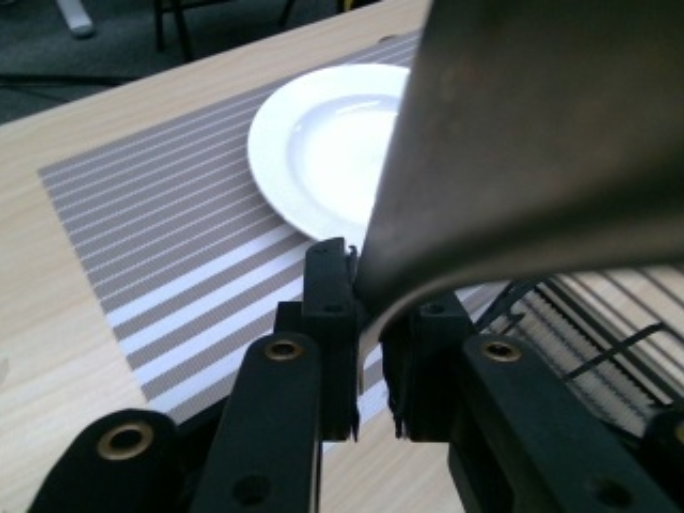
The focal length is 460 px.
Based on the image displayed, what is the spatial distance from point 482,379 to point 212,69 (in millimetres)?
454

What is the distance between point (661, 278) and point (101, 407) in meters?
0.404

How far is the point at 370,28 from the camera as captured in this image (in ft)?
1.687

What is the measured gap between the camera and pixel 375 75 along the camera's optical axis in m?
0.412

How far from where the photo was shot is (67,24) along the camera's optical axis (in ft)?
4.808

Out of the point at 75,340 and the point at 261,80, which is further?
the point at 261,80

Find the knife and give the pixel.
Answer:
(558, 161)

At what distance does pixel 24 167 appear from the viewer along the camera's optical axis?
1.163 feet

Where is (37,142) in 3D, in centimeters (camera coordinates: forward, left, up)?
(37.0, 25.2, 9.5)

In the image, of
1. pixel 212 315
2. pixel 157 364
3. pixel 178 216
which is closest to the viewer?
pixel 157 364

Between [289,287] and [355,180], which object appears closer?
[289,287]

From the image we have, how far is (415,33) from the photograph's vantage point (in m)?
0.517

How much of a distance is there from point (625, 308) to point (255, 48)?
0.411 meters

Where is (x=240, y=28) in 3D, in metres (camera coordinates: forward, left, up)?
(1.493, 0.333, 0.744)

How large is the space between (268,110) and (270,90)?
80 millimetres

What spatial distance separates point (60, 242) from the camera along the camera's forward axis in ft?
1.051

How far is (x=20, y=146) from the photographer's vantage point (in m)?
0.366

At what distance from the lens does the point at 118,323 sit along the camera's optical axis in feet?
0.957
